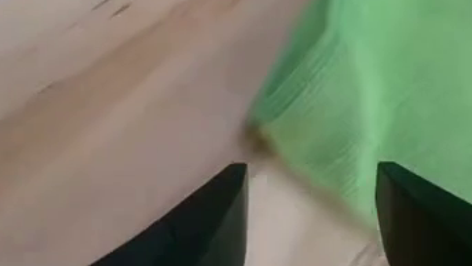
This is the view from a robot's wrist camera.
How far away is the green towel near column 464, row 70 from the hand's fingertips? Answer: 9.0 centimetres.
